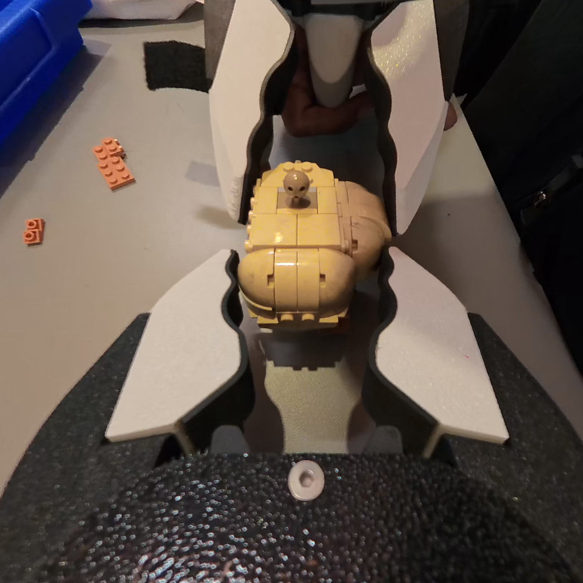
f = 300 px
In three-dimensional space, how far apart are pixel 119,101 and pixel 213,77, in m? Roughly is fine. about 0.17 metres
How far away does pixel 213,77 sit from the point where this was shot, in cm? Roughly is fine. about 12 centimetres
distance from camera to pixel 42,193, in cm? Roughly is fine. about 20 centimetres
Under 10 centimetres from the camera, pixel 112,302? no
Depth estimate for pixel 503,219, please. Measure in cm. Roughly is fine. about 20 centimetres
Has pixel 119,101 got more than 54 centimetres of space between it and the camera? no
